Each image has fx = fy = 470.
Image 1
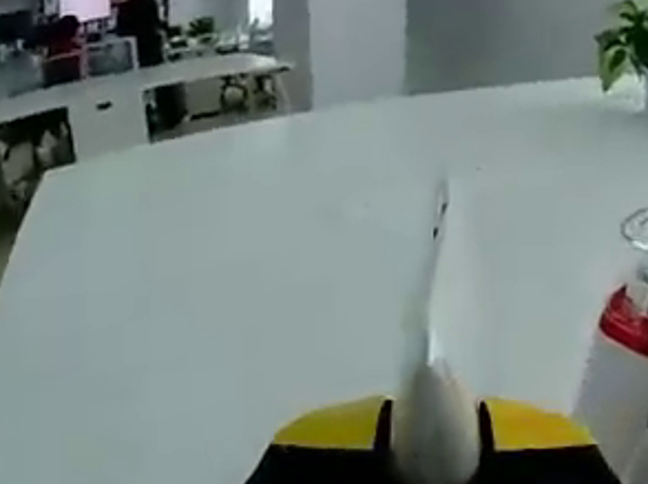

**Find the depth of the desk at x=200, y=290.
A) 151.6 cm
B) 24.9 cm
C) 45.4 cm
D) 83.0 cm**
C)

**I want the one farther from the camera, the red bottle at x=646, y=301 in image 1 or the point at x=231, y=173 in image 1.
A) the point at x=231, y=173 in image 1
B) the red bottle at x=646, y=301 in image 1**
A)

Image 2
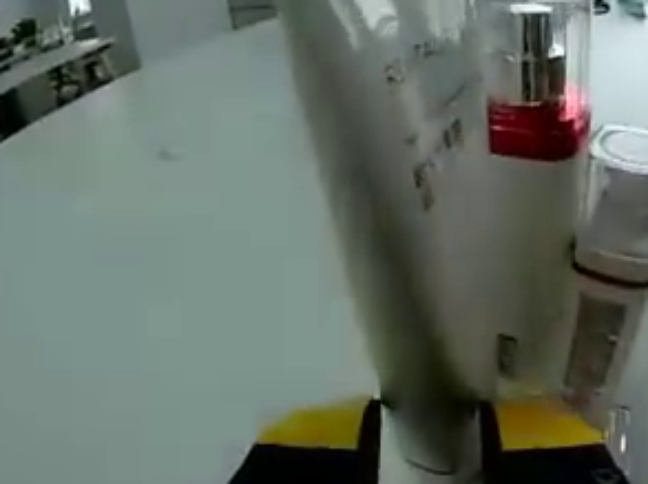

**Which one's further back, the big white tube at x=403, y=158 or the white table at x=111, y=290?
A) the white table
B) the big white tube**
A)

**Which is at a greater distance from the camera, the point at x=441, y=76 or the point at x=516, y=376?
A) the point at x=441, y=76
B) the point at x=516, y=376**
B)

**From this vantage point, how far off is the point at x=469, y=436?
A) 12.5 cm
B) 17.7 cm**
A)

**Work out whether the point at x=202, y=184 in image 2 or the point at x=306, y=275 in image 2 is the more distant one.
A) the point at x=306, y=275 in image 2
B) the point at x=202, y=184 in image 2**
B)

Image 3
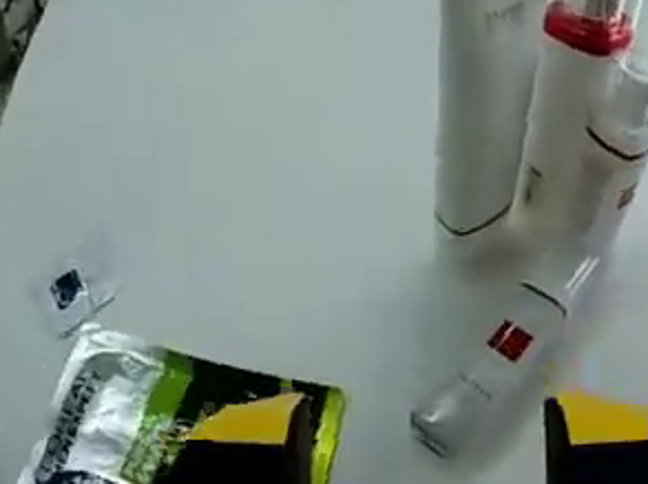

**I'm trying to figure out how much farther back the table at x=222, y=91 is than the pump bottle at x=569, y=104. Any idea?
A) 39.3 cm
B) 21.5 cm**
B)

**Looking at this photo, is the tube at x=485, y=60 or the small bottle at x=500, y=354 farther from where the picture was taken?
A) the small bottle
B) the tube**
A)

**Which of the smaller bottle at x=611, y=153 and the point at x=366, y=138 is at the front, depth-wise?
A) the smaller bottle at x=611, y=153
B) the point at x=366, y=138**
A)

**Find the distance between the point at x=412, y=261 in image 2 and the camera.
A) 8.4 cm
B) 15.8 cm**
A)

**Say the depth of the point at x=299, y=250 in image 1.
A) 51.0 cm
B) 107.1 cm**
A)

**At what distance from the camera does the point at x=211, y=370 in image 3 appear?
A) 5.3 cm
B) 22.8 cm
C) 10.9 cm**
B)

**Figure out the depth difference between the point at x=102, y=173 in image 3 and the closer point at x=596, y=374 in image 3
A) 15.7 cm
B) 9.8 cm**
A)

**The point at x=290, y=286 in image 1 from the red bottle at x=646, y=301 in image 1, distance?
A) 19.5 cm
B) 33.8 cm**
B)

